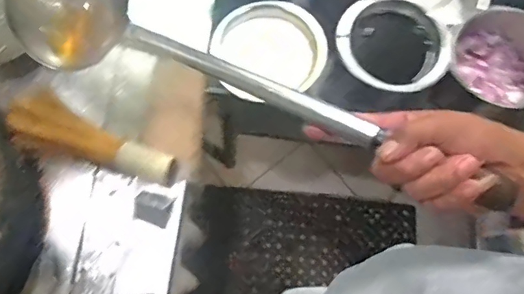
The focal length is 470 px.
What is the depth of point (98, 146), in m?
0.731
